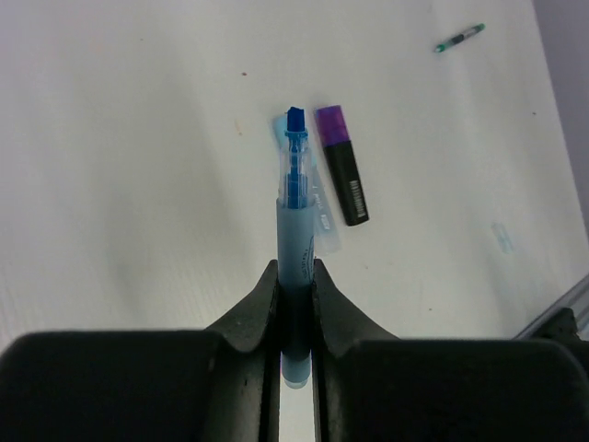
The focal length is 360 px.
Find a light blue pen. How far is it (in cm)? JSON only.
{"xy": [295, 204], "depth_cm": 10.4}
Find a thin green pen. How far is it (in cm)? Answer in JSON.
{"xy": [475, 29], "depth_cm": 46.6}
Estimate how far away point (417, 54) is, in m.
0.40
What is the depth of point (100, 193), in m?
0.22
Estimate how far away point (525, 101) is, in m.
0.53
